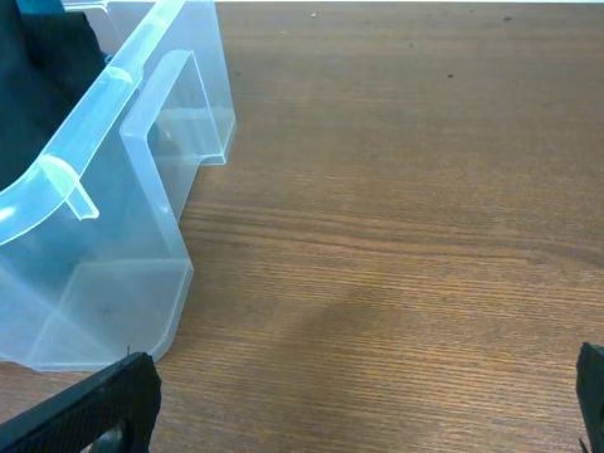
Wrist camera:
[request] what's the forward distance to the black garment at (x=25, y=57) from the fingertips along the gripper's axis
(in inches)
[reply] 8.7 inches.
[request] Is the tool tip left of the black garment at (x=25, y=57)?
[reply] No.
